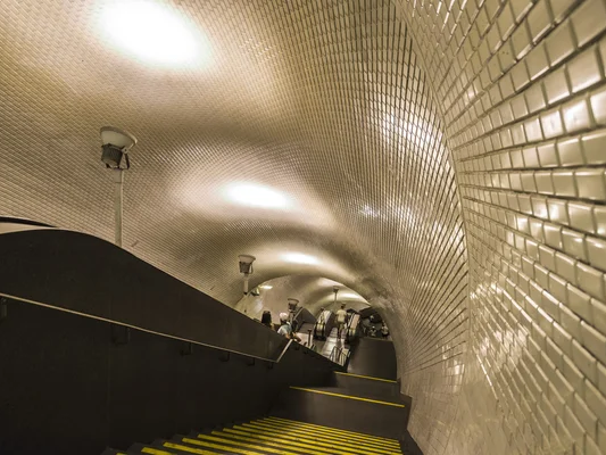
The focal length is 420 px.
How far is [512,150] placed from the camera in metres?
1.33

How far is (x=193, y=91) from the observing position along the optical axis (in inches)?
180

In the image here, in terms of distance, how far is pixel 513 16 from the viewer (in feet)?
3.70

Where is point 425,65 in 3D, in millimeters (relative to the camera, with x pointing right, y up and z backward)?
(663, 874, -2258)

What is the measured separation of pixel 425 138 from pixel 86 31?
127 inches

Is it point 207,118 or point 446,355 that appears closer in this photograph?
point 446,355

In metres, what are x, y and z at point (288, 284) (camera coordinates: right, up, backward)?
(-0.63, -2.47, -18.11)

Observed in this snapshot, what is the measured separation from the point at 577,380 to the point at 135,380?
271 centimetres

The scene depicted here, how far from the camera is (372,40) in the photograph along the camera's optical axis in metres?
2.91

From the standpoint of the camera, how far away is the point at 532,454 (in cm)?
128

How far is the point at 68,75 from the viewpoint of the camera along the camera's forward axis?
4.40 metres

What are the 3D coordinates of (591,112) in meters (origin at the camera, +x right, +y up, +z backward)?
(0.58, 0.23, -0.84)

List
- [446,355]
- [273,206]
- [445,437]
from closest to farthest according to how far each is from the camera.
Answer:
1. [445,437]
2. [446,355]
3. [273,206]

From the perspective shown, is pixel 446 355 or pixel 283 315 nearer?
pixel 446 355

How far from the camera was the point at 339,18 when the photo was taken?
3069 millimetres

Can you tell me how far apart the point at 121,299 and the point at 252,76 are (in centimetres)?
253

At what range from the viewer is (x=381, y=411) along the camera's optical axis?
6058 millimetres

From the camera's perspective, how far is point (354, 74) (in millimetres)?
3404

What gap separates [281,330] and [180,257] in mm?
3393

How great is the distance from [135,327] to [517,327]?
234 cm

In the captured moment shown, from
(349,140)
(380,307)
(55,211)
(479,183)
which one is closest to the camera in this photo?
(479,183)

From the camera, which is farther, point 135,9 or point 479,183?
point 135,9

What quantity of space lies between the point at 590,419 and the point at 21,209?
676 centimetres
